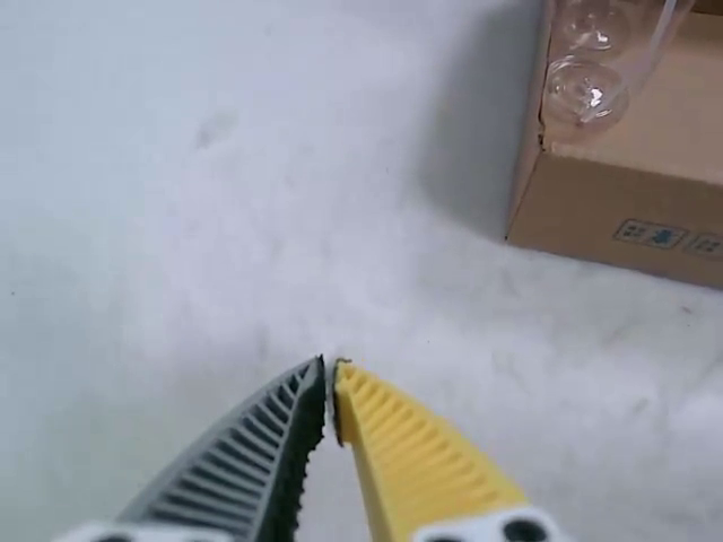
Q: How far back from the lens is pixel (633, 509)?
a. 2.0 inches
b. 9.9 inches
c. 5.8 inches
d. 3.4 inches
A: c
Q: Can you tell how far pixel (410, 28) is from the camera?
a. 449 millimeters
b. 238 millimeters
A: b
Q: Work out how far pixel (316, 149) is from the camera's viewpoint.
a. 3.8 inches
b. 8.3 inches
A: b
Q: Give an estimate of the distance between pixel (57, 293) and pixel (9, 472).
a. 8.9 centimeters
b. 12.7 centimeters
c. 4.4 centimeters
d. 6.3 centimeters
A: d
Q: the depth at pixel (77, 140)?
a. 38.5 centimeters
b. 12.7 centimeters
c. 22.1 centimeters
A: c
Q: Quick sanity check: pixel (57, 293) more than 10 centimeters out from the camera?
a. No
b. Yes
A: b
